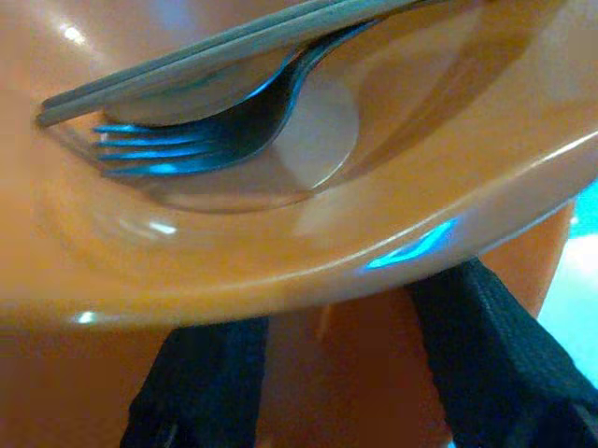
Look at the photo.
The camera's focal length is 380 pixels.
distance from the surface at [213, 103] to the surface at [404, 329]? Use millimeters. 81 mm.
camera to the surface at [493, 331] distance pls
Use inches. 2.4 in.
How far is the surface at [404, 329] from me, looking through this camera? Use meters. 0.086 m.
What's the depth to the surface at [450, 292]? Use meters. 0.070 m.
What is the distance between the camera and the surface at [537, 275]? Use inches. 3.3 in.
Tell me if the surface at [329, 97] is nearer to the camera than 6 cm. Nope.
